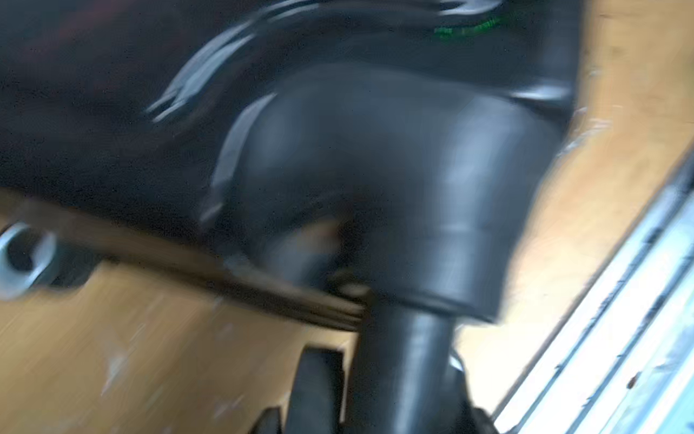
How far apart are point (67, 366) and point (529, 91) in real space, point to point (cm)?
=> I get 39.4 centimeters.
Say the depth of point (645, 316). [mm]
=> Somewhere near 284 millimeters.
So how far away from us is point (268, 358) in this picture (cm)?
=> Point (268, 358) sits about 30.2 centimeters away.
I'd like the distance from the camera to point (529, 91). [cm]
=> That's 7.3 centimeters.
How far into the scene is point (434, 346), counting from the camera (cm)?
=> It's about 7.6 centimeters away.
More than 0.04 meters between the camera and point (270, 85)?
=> yes
